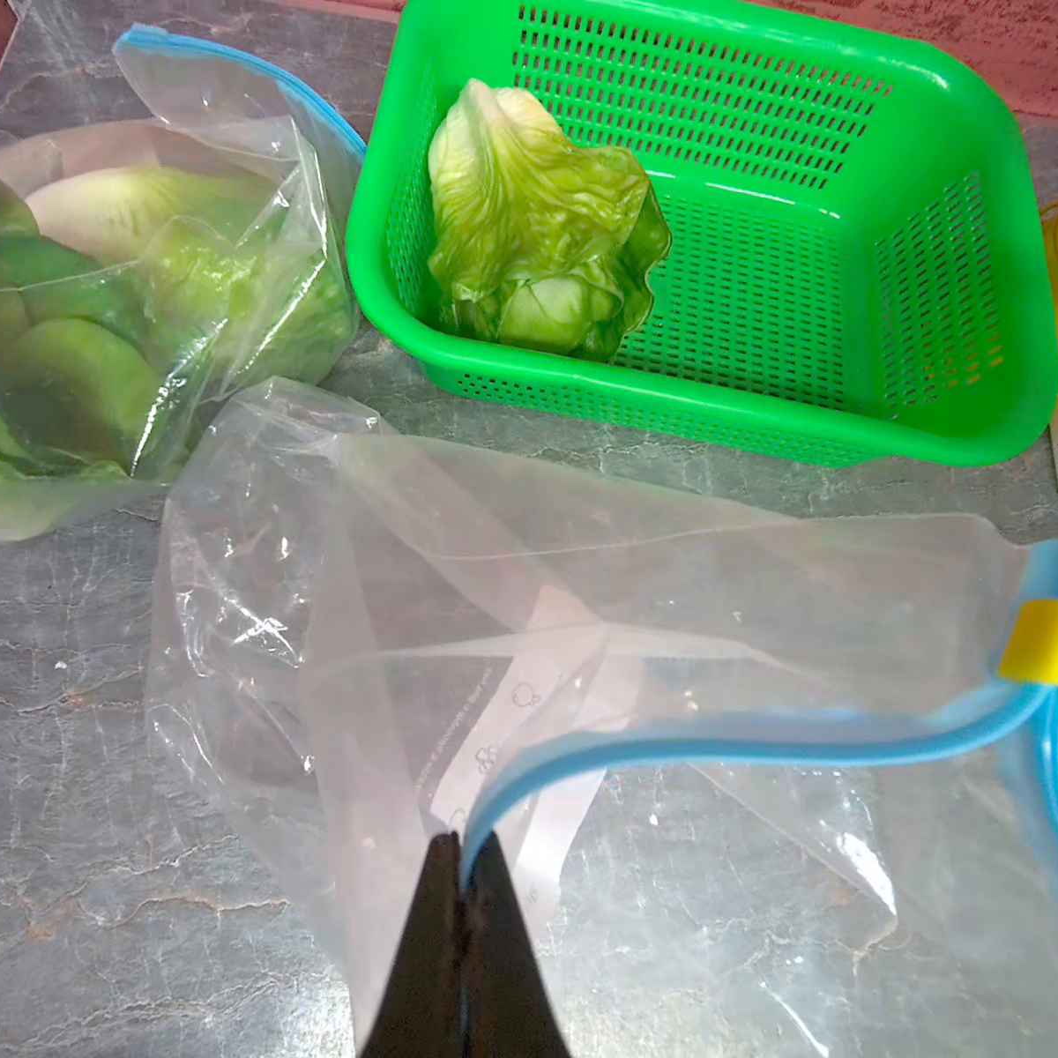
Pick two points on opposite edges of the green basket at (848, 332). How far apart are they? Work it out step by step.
True size ≈ 37.2 cm
Edge pixels: (369, 153), (1048, 284)
Size in pixels = √((1048 - 369)² + (284 - 153)²) = 692 px
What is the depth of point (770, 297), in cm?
42.0
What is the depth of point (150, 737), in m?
0.317
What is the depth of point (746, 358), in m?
0.405
